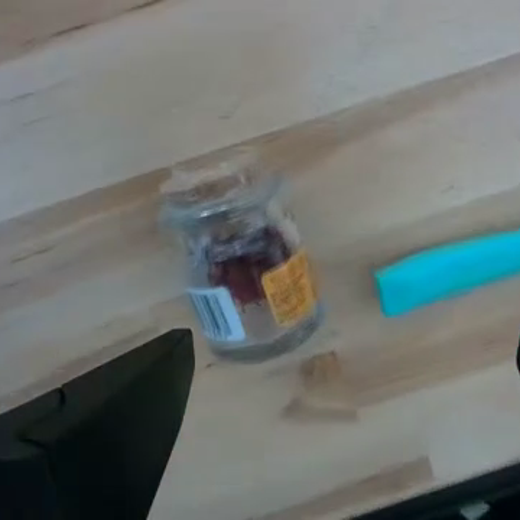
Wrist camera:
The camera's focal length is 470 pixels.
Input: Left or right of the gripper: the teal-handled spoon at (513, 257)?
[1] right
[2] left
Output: 1
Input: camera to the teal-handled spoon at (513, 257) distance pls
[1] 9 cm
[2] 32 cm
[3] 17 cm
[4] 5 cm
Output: 3
